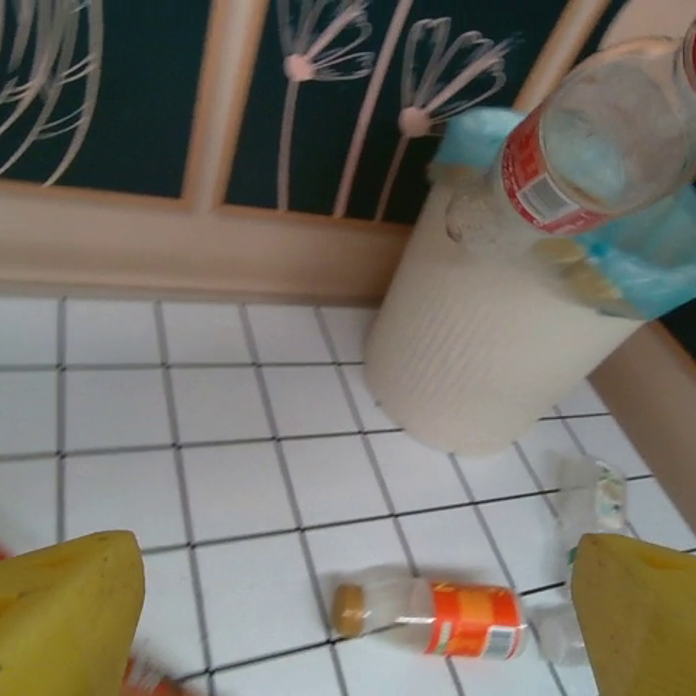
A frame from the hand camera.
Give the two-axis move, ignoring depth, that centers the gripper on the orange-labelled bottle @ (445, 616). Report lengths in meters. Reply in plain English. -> Roughly 0.074 m right and 0.320 m down.
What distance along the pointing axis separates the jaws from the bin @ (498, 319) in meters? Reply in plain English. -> That'd be 0.405 m.
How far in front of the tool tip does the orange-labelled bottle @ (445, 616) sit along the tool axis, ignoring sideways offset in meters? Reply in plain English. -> Roughly 0.246 m ahead of the tips.
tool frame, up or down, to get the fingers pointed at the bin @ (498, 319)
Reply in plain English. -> Go down.
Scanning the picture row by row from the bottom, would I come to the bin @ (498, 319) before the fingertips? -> No.
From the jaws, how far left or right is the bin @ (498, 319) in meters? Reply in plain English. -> Best guess: 0.129 m right.
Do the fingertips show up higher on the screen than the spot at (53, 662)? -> Yes.
